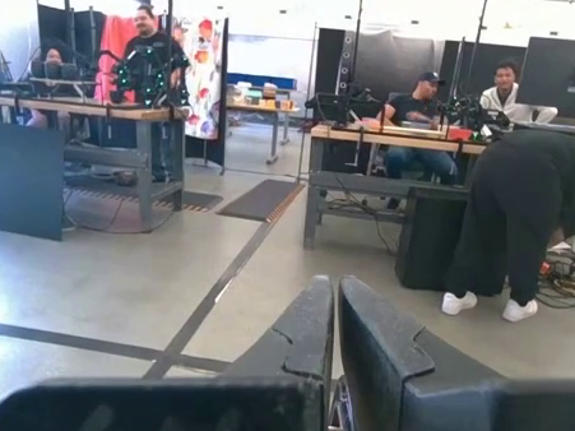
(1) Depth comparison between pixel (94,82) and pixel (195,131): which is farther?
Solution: pixel (195,131)
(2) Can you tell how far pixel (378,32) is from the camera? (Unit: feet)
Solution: 12.0
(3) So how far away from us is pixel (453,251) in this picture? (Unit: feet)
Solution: 7.6
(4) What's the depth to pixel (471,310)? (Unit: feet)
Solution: 7.2
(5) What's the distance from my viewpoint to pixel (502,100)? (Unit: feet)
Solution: 9.2
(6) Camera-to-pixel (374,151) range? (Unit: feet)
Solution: 8.6
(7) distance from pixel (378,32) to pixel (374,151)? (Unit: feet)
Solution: 5.3
